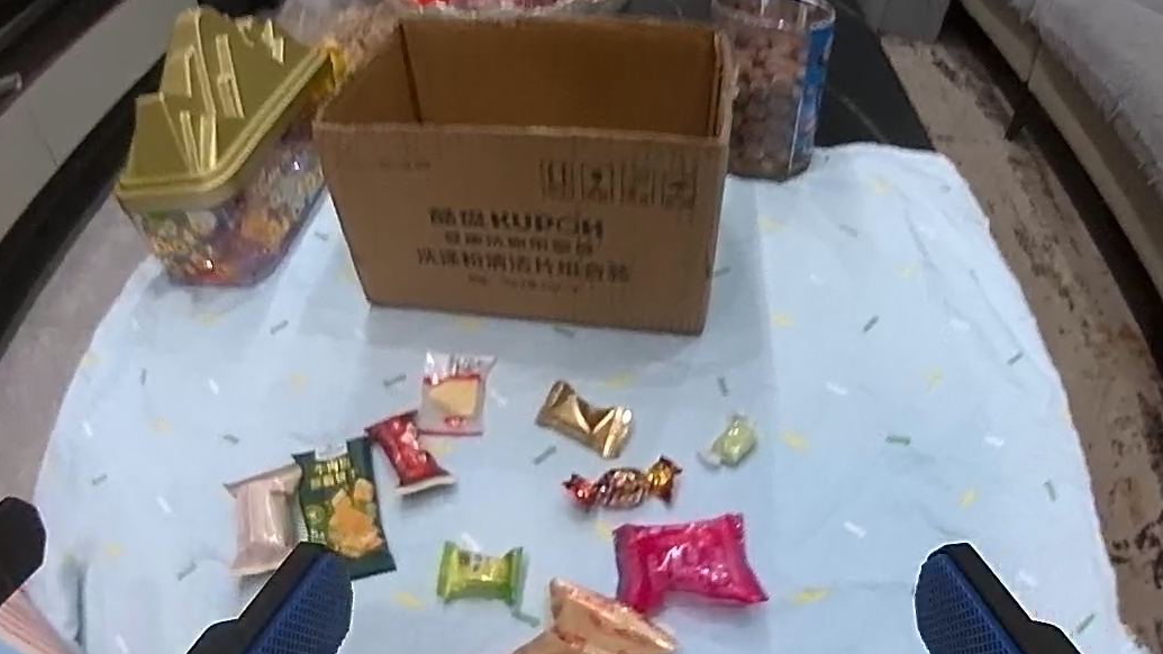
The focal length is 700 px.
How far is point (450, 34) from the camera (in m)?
0.45
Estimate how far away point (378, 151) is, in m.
0.36
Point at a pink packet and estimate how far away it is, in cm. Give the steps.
Pixel: (689, 560)
Edge pixels: (617, 572), (749, 559)
Apparent span = sqrt((749 - 617)^2 + (572 - 559)^2) = 133 px
True span ≈ 6.7 cm
Depth = focal length * true span / apparent span = 700 * 6.7 / 133 = 35.3 cm
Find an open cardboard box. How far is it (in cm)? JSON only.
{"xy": [532, 192], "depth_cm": 37.0}
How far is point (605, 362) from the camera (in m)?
0.44
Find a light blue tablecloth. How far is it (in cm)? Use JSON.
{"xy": [906, 355], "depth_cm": 44.1}
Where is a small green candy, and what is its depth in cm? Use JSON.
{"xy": [481, 571], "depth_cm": 33.3}
